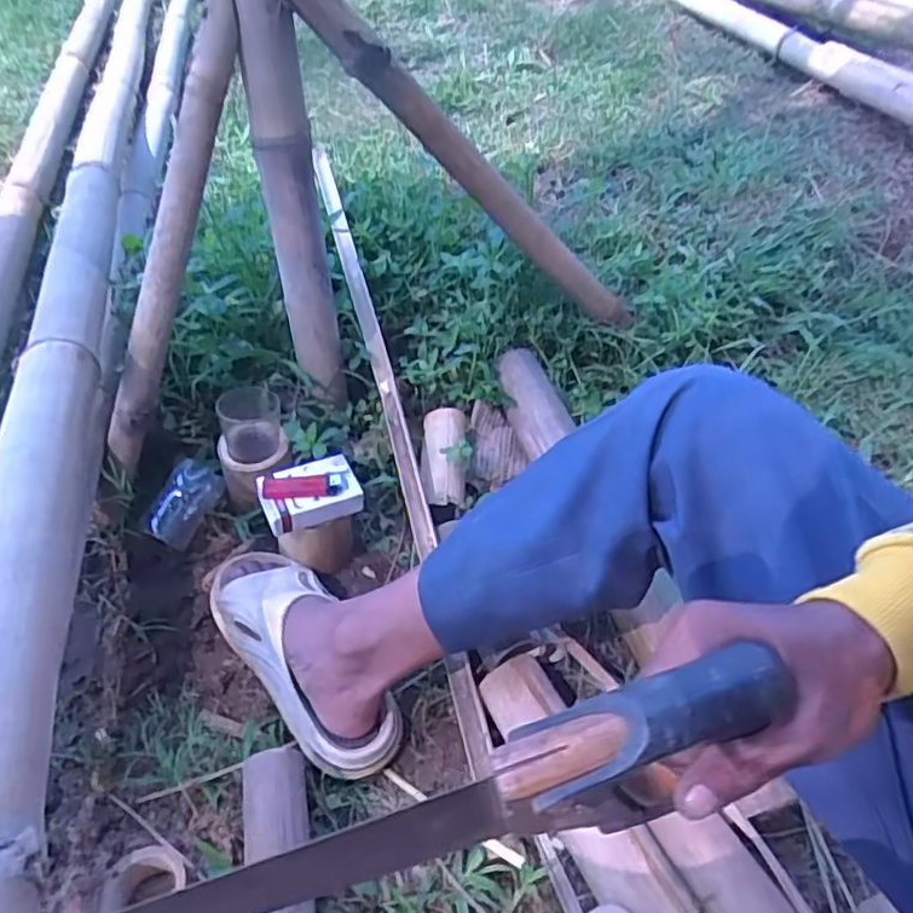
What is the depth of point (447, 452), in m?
0.84
